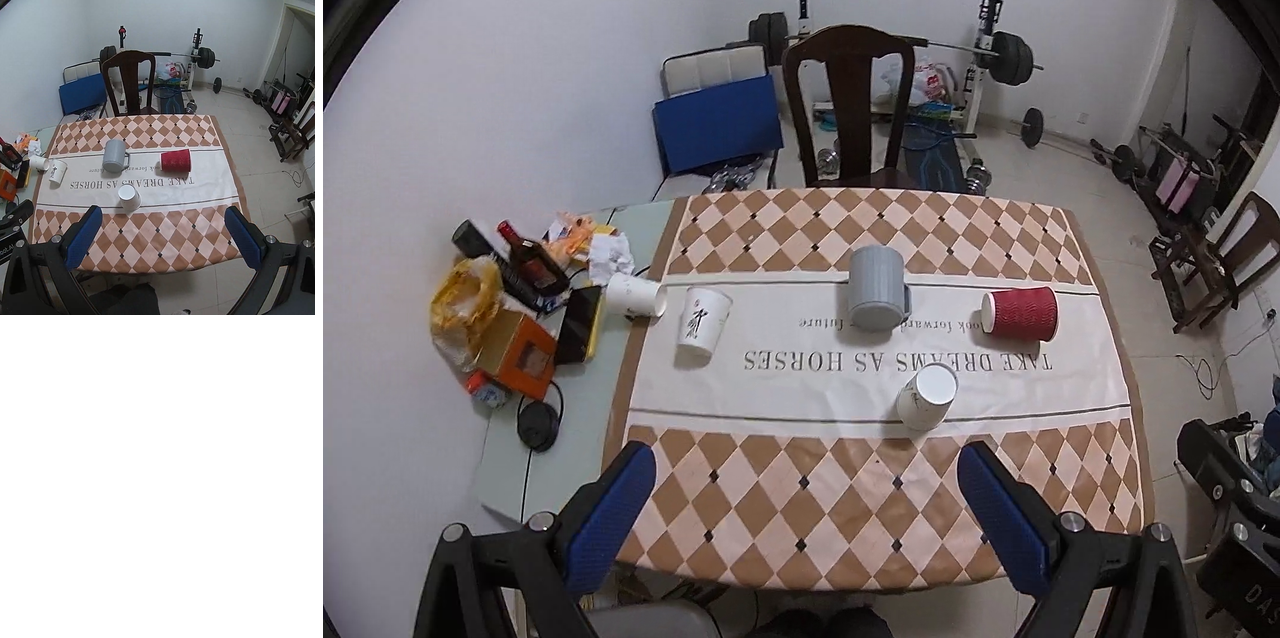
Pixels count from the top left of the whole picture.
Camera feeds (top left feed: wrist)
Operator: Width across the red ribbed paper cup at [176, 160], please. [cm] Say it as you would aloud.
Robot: eight centimetres
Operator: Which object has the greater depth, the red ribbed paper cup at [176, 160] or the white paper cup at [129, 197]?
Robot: the red ribbed paper cup
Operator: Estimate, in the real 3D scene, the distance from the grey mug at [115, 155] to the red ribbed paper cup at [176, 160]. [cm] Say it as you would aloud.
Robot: twenty-one centimetres
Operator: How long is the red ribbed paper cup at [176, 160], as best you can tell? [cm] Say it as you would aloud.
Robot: eleven centimetres
